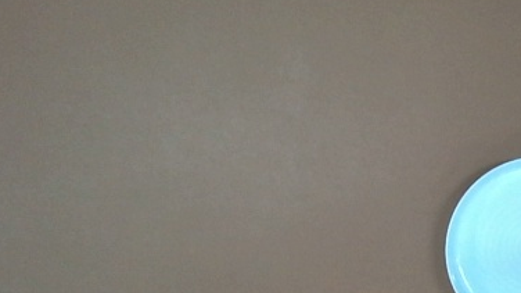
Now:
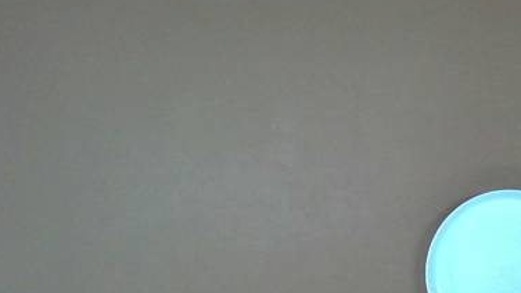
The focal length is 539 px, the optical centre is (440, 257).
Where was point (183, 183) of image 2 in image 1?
[176, 132]
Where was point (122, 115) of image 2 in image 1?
[107, 50]
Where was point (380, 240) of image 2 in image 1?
[396, 207]
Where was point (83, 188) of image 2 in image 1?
[63, 131]
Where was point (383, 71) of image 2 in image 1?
[407, 13]
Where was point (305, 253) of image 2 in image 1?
[311, 217]
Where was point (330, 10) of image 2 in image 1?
out of view
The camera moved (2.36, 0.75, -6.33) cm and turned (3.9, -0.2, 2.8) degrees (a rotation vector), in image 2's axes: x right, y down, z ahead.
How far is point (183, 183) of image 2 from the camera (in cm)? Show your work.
Same point in image 1: (176, 132)
Lens distortion: small
With the camera's turn undone = (176, 132) rotated by (-3.9, 0.2, -2.8) degrees = (177, 183)
Parallax in x = 177 - 183 = -6 px, too small to triangulate
Depth by eye ~ 61.1 cm
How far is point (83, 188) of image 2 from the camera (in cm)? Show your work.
Same point in image 1: (63, 131)
Lens distortion: too large to triangulate
Depth by eye ~ 61.1 cm
